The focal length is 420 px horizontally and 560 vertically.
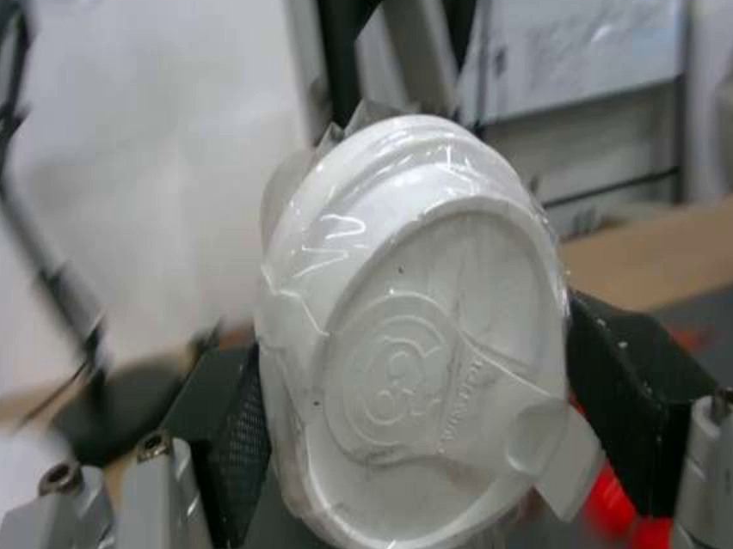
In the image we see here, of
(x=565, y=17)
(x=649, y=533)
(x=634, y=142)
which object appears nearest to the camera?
(x=649, y=533)

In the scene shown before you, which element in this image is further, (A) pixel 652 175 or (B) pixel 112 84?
(A) pixel 652 175

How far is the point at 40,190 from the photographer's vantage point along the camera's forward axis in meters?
0.578

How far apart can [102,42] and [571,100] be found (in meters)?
2.584

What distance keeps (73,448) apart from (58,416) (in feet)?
0.237

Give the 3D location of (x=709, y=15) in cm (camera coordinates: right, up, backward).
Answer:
(208.9, 118.4, -247.6)

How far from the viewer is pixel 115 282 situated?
2.011 ft

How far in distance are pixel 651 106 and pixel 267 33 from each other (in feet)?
10.328

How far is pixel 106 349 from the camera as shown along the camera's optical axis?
628mm

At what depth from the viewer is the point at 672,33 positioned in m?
2.559

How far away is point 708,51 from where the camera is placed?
2.510 metres

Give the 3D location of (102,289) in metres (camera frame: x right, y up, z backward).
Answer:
(-0.376, -0.016, -0.612)

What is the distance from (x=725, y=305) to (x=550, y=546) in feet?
1.143

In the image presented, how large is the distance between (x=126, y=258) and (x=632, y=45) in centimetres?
293.7

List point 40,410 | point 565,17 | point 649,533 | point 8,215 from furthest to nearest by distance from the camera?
point 565,17 > point 40,410 > point 8,215 > point 649,533

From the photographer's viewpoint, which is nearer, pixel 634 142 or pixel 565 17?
pixel 565 17

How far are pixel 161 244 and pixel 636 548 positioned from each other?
60.4cm

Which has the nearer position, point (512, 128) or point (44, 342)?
point (44, 342)

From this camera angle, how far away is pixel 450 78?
1.105 metres

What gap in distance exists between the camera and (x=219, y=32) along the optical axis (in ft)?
1.839

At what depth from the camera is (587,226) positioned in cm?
288.3

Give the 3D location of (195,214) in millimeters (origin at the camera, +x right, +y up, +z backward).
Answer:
(-235, 62, -591)

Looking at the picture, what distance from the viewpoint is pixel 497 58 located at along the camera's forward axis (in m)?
2.362
